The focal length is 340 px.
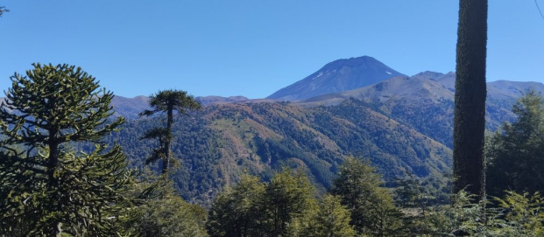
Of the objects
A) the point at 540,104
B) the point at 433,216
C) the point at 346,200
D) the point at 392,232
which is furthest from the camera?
the point at 540,104

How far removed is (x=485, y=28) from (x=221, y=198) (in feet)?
88.9

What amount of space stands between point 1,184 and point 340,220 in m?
13.1

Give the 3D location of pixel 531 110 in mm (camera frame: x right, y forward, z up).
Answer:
(23485, 30935, 711)

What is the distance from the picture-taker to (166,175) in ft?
68.3

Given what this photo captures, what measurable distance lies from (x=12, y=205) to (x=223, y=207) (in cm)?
2344

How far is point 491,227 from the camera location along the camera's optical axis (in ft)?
21.7

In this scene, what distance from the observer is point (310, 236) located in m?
16.9

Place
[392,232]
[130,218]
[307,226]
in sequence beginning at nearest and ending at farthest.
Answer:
1. [130,218]
2. [392,232]
3. [307,226]

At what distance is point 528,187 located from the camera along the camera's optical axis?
26.2m

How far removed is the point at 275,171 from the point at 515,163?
19979 millimetres

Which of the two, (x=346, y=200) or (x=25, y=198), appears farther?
(x=346, y=200)

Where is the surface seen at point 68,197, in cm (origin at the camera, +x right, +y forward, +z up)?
(-465, 777, -180)

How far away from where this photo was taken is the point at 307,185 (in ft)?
85.3

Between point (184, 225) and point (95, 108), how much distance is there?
49.7 feet

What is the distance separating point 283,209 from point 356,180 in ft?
18.2

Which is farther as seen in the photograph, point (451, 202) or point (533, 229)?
point (451, 202)

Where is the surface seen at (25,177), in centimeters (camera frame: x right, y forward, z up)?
(-556, 767, -135)

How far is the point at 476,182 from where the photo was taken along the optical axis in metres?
9.03

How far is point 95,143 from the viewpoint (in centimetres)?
880

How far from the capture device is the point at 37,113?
770 centimetres

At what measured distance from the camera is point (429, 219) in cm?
749

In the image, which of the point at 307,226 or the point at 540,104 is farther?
the point at 540,104
